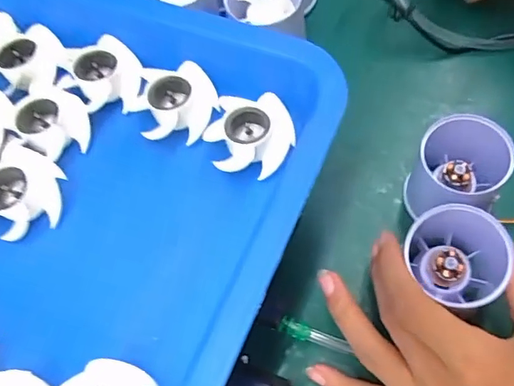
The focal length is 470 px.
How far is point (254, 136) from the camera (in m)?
0.230
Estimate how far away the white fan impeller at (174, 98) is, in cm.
24.9
